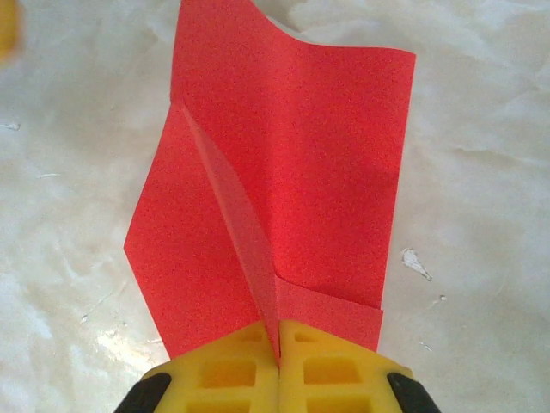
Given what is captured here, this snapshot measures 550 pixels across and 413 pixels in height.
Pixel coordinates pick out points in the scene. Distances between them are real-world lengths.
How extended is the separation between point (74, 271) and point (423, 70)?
0.525 feet

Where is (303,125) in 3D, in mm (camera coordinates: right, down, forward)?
(11, -33, 131)

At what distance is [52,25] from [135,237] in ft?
0.387

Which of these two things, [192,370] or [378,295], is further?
[378,295]

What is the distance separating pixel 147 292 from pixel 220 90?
0.281ft

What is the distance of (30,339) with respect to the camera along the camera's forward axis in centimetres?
13.0

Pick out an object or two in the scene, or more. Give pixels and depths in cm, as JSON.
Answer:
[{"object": "sheet", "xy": [335, 146], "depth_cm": 12.7}]

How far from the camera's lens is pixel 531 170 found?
0.119m

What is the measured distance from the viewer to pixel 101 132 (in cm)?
14.6

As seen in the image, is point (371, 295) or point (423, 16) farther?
point (423, 16)

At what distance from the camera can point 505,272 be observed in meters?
0.113

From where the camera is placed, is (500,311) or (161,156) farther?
(161,156)

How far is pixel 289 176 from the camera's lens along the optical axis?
0.127m

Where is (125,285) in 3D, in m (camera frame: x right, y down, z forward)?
(-0.058, 0.029, 0.130)

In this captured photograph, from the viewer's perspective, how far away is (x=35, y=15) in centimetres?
16.5

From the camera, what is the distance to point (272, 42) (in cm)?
14.2

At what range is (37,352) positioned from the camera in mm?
129
